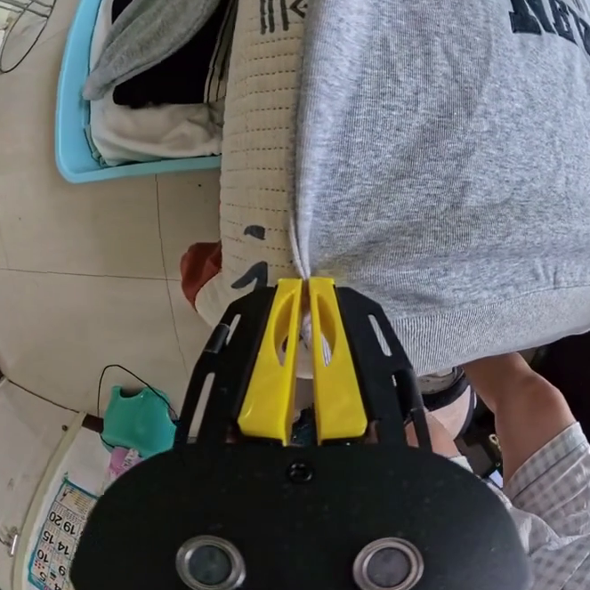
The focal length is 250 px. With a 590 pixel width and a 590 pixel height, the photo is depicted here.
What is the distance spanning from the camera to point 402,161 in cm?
10.6

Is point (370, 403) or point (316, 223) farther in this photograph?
point (316, 223)

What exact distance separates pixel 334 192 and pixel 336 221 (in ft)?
0.048

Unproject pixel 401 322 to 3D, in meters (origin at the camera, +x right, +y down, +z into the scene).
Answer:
(0.066, 0.018, 0.146)

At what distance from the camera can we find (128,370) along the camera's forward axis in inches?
26.39

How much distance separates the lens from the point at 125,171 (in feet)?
0.812

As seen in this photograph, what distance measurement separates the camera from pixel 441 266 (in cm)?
12.8

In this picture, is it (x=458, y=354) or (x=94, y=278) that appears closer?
(x=458, y=354)

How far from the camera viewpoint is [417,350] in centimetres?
15.3

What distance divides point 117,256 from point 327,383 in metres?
0.623

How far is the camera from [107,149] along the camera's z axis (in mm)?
250

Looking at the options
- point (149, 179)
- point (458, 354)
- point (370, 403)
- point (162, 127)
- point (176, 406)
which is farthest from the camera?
point (176, 406)

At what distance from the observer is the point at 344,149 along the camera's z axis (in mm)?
105

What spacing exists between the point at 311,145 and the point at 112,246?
592mm

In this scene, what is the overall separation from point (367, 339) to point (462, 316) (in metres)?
0.102

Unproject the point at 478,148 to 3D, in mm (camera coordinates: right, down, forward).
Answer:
(99, -78, 97)

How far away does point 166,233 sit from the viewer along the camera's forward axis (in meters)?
0.490

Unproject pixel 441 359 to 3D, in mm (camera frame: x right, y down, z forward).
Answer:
(105, 48, 158)

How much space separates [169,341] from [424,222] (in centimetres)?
67.0

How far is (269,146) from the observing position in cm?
11.5

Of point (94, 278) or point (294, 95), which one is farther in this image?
point (94, 278)

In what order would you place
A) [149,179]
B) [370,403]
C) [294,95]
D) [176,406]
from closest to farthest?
[370,403]
[294,95]
[149,179]
[176,406]

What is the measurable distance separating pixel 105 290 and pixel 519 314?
77.6cm
